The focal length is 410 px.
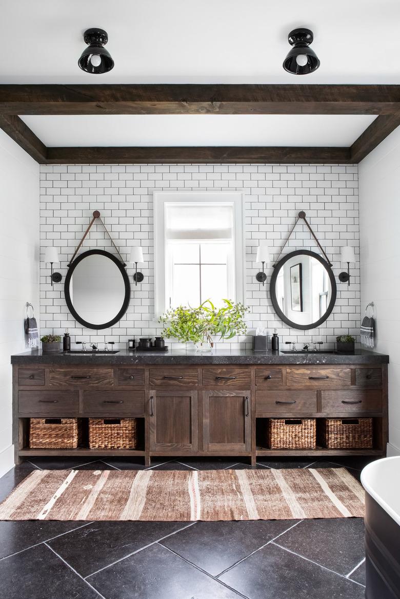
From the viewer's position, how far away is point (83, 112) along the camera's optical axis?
128 inches

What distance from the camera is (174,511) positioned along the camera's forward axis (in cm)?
285

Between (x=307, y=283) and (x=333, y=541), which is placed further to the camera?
(x=307, y=283)

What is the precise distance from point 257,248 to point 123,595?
3.21 metres

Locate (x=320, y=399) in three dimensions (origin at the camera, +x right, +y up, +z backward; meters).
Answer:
(1.09, -0.91, -3.69)

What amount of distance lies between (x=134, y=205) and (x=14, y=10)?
221 cm

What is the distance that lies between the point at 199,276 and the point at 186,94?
188cm

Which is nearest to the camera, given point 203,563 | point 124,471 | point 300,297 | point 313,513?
point 203,563

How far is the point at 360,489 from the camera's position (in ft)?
10.4

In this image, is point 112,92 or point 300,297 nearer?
point 112,92

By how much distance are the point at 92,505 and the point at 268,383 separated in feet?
5.70

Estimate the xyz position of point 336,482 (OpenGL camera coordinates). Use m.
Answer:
(1.10, -1.47, -3.28)

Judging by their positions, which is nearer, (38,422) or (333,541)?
(333,541)

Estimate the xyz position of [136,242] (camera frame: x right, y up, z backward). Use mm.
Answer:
(-687, 620, -4426)

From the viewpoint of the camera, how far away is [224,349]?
14.0 feet

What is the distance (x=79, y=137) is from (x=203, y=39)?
6.20 feet

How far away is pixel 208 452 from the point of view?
3.65 m

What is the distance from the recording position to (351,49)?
2709 millimetres

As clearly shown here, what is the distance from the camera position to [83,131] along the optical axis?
3.90m

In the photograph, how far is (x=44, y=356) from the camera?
146 inches

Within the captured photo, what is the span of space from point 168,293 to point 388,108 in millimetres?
2610

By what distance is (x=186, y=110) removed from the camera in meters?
3.23

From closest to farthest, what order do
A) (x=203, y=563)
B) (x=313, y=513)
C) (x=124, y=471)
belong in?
(x=203, y=563) < (x=313, y=513) < (x=124, y=471)
